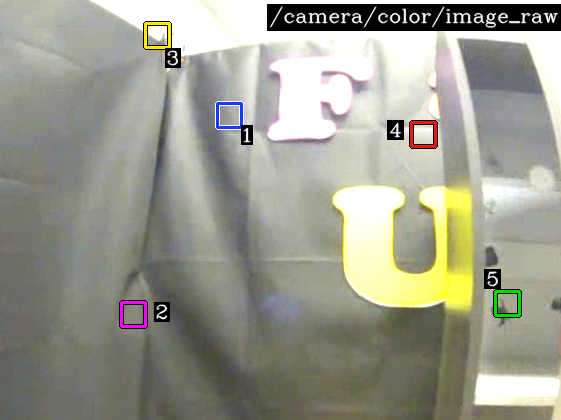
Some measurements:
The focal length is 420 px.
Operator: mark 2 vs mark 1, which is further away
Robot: mark 1
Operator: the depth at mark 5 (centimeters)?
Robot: ~67 cm
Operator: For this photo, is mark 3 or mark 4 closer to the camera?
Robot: mark 4
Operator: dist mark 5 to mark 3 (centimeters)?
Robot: ~156 cm
